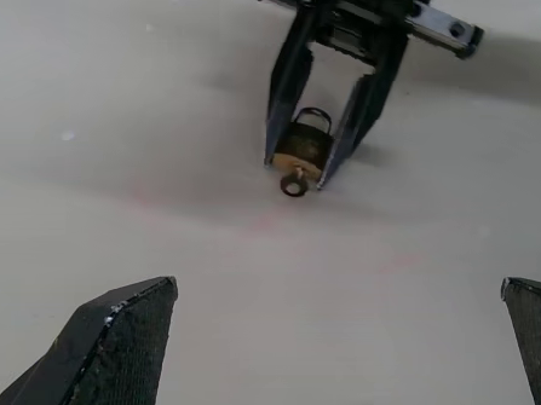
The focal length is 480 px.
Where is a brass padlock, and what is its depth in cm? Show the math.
Position in the image: (303, 149)
Endpoints: (278, 142), (325, 161)
Span in pixels = sqrt((325 - 278)^2 + (161 - 142)^2) = 51 px
Physical span ≈ 2.1 cm
Depth = focal length * physical span / span in pixels = 480 * 2.1 / 51 = 19.8 cm
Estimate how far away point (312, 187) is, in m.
0.205
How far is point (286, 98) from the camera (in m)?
0.193
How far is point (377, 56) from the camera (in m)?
0.201
